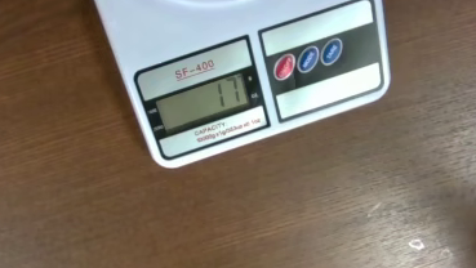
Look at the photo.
Query: Which one, the TARE button @ (307,62) or the display, is not the rightmost of the two?
Result: The display
Query: If this image were shown on a transparent display and viewed from its front, is the display to the left or right of the TARE button @ (307,62)?
Result: Left
